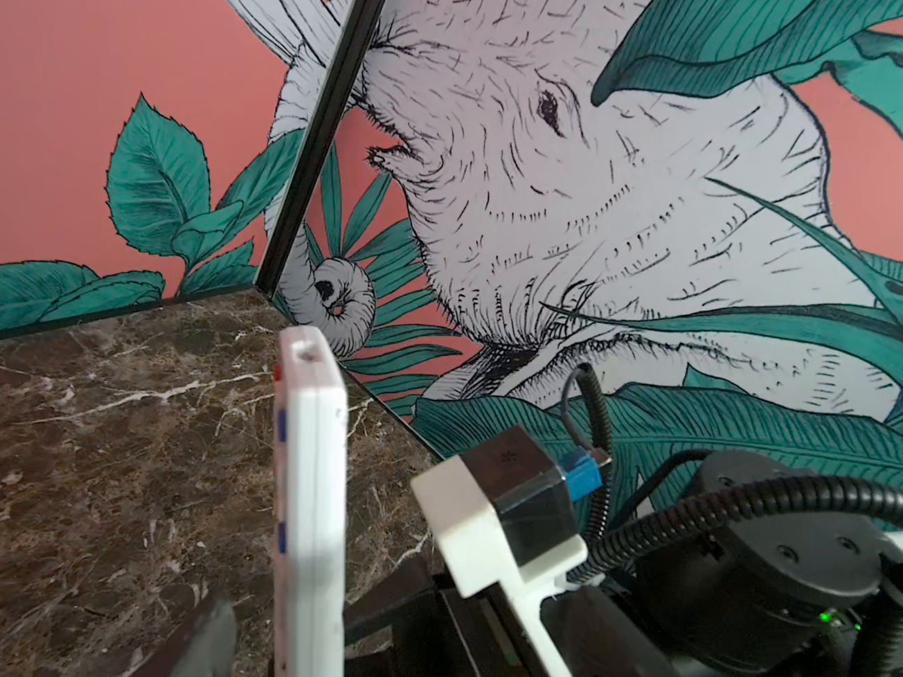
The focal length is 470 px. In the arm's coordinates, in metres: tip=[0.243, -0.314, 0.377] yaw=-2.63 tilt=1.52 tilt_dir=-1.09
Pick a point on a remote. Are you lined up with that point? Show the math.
Remote: pixel (311, 519)
Going straight down, the gripper lands: below the picture
Gap right in the picture ≈ -0.017 m
Gap up in the picture ≈ 0.027 m
Picture right, in the arm's axes = (cos(yaw), sin(yaw)) = (cos(-2.63), sin(-2.63)) = (-0.872, -0.490)
Picture up, in the arm's axes = (-sin(yaw), cos(yaw)) = (0.490, -0.872)
Move = gap right × picture right + gap up × picture up = -0.017 × (-0.872, -0.490) + 0.027 × (0.490, -0.872) = (0.028, -0.015) m
Goal = tip + move = (0.243, -0.314) + (0.028, -0.015) = (0.271, -0.329) m
Length of the move = √(0.028² + (-0.015)²) = 0.032 m
Lined up (within 0.02 m)? 0.032 ≥ 0.02, so no
